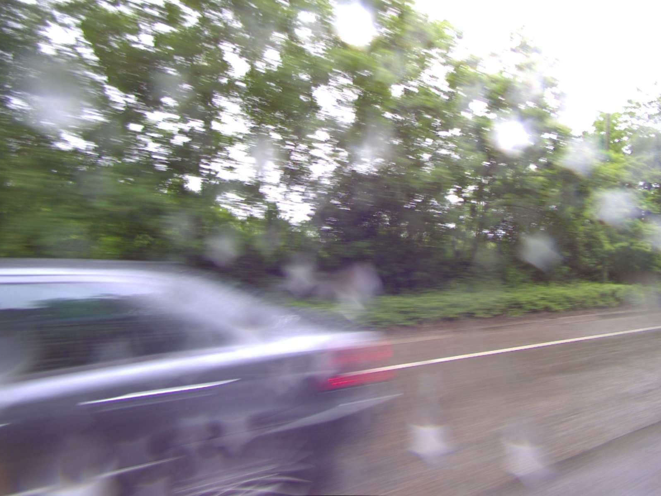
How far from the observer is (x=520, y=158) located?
9032 mm

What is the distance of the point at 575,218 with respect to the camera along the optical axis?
10689mm

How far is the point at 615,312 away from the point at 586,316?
51.3 inches

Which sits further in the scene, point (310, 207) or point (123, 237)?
point (310, 207)

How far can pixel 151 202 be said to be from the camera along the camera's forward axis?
5812 mm

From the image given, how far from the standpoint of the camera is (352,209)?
29.7 ft

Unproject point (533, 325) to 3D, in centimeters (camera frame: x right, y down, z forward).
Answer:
(419, 153, 827)

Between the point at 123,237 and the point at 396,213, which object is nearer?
the point at 123,237

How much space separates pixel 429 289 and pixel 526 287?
264cm

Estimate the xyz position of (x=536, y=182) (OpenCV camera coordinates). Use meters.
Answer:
(5.25, -1.60, 10.23)

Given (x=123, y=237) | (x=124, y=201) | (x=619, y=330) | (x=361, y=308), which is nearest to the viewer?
(x=361, y=308)

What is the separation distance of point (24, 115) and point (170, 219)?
1.98 metres

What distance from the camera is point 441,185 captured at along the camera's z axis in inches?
279

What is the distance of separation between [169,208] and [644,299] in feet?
43.9

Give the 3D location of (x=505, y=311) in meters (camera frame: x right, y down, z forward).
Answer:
(3.78, 1.31, 8.68)

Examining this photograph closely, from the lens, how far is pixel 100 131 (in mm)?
6771

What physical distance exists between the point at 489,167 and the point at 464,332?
4.45 m

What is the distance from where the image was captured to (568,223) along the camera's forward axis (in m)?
10.9

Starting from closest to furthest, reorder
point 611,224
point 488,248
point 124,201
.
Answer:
1. point 124,201
2. point 488,248
3. point 611,224

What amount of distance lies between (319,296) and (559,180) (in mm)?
9483

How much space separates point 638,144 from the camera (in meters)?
15.3

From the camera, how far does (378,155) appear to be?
28.6 feet
